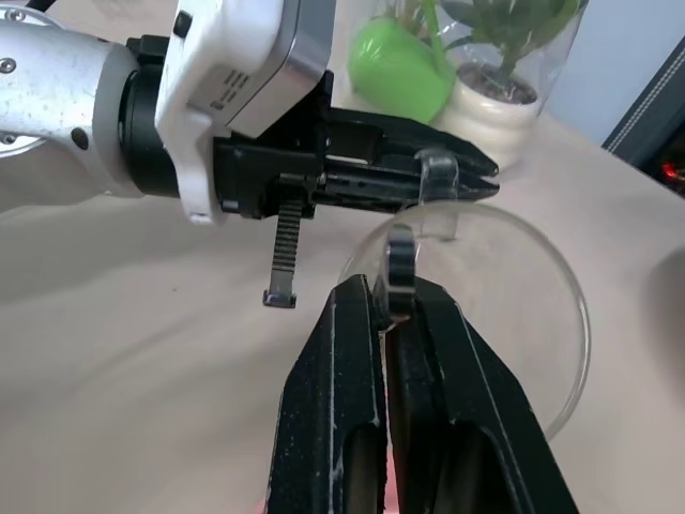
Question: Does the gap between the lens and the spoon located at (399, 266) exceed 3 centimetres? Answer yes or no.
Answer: Yes

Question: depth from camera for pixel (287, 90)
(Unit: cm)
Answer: 11.2 centimetres

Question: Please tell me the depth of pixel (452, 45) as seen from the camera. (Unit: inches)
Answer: 13.3 inches

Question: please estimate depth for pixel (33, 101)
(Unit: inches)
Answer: 5.4 inches

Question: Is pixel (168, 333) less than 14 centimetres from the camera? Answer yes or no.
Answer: No

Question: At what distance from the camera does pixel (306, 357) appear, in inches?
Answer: 2.8 inches

